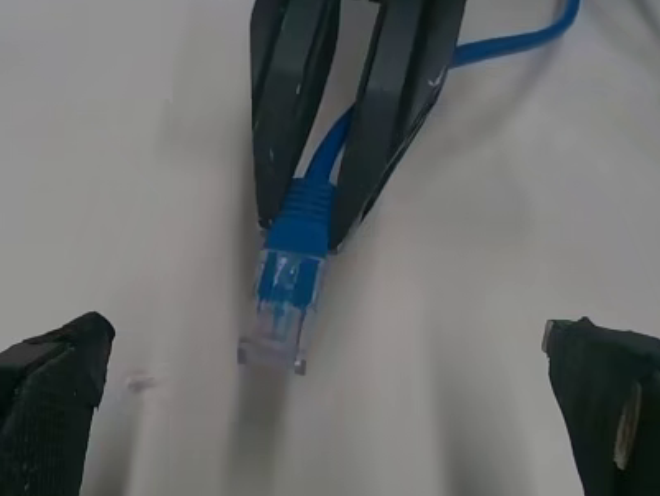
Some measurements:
<question>Which of pixel x=613, y=201 or pixel x=195, y=358 is the shorter distance from the camera? Reply in plain English.</question>
<answer>Pixel x=195, y=358 is closer.</answer>
<question>Tell me: pixel x=244, y=411 or pixel x=599, y=358, which is nearer the camera? Reply in plain English.</question>
<answer>Pixel x=599, y=358 sits closer.</answer>
<question>Between pixel x=599, y=358 and pixel x=563, y=0, what's the distance? Reply in plain English.</question>
<answer>I'd say 21.2 cm.</answer>
<question>In this picture, how far from the camera is pixel x=563, y=0? Reply in plain English.</question>
<answer>About 26.1 cm from the camera.</answer>
<question>How far away from the viewer does pixel x=464, y=368 sit? Reply in plain English.</question>
<answer>Depth: 16.5 cm.</answer>
<question>From pixel x=464, y=368, how far is pixel x=195, y=358? Reply in plain English.</question>
<answer>About 6.9 cm apart.</answer>
<question>Pixel x=578, y=269 is how far from the camera? Reply in plain English.</question>
<answer>The camera is 18.5 cm from pixel x=578, y=269.</answer>
